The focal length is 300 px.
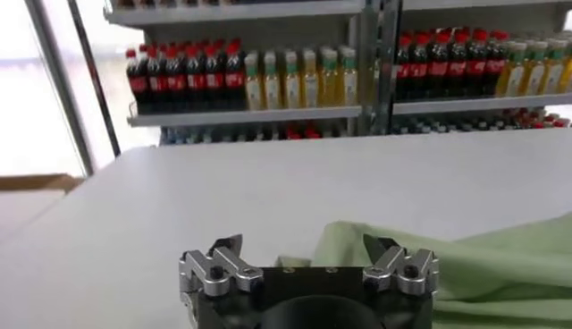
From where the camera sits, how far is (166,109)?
1.125 meters

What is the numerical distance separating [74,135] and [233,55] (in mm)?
1325

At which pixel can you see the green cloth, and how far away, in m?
(466, 267), 0.260 m

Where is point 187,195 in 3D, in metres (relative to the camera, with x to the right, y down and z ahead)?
(-0.146, 0.039, 0.435)

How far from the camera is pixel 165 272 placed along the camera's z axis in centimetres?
29.8

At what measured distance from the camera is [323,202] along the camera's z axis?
404 millimetres

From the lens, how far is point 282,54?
1137mm

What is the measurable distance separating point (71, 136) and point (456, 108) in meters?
2.068

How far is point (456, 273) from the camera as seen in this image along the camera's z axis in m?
0.265

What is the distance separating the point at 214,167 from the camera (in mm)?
516

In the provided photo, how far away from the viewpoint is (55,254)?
327mm

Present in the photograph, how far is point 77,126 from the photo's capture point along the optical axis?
5.782ft

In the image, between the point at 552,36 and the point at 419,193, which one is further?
the point at 552,36

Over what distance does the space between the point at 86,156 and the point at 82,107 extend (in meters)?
0.306

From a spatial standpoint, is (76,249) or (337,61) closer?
(76,249)

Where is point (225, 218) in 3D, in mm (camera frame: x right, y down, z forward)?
(-78, 64, 381)

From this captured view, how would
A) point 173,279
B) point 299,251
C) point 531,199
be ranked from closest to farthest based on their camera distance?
point 173,279 < point 299,251 < point 531,199

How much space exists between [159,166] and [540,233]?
21.68 inches
